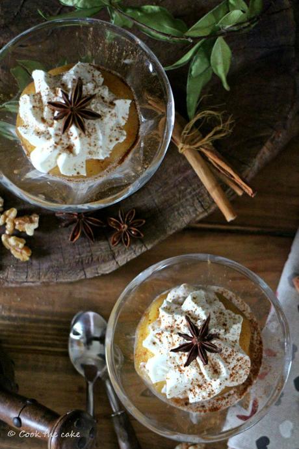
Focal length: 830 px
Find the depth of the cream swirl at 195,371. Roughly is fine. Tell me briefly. The cream swirl at 195,371 lies at roughly 50 cm from the camera.
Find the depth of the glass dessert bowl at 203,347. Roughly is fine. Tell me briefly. The glass dessert bowl at 203,347 lies at roughly 49 cm from the camera.
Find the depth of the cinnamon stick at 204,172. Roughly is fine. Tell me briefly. The cinnamon stick at 204,172 lies at roughly 55 cm from the camera.
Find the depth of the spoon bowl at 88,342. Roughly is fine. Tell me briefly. The spoon bowl at 88,342 lies at roughly 57 cm from the camera.
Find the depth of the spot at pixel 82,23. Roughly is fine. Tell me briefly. The spot at pixel 82,23 lies at roughly 52 cm from the camera.
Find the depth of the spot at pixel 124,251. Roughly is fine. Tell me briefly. The spot at pixel 124,251 lies at roughly 56 cm from the camera.
